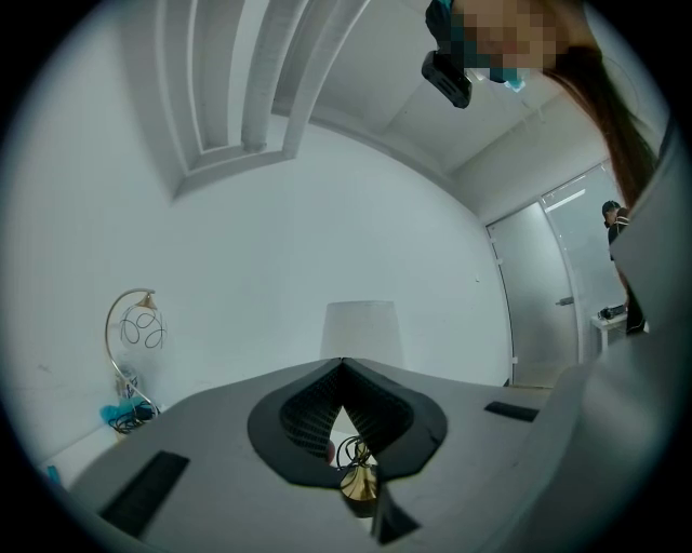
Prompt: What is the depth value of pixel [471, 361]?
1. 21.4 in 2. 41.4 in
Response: 2.

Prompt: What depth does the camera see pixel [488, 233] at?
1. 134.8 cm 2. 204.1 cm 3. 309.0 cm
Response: 2.

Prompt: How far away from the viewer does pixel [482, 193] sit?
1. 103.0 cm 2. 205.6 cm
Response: 2.

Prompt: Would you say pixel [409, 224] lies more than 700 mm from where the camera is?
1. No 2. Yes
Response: 2.

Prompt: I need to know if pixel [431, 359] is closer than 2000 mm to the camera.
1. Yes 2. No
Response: 1.

